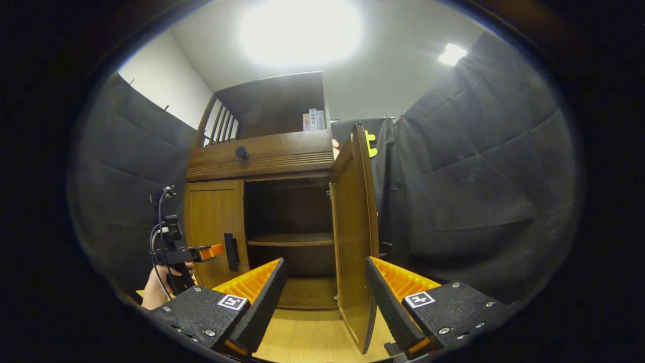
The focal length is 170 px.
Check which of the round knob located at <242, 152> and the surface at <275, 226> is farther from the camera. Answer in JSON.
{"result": "surface at <275, 226>"}

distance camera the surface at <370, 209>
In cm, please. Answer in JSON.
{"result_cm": 19.0}

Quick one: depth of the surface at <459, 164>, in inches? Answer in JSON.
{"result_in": 24.4}

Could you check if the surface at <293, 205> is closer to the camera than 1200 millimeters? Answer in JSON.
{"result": true}

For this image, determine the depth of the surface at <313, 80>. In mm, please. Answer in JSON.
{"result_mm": 702}

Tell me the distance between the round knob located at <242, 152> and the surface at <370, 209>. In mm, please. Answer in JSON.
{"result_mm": 443}

